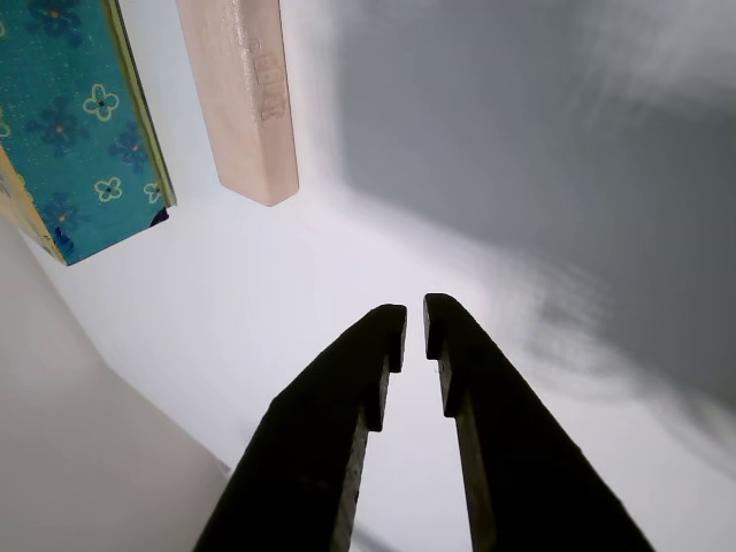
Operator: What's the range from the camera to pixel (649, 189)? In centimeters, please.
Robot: It's roughly 12.9 centimeters from the lens.
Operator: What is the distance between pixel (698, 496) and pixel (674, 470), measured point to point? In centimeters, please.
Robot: Approximately 1.3 centimeters.
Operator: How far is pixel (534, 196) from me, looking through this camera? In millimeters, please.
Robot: Looks like 148 millimeters.
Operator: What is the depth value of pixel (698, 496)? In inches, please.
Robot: About 6.4 inches.
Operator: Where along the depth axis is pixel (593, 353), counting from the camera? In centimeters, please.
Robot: Around 16.0 centimeters.
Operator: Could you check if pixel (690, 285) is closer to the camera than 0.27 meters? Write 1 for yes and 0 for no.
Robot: 1
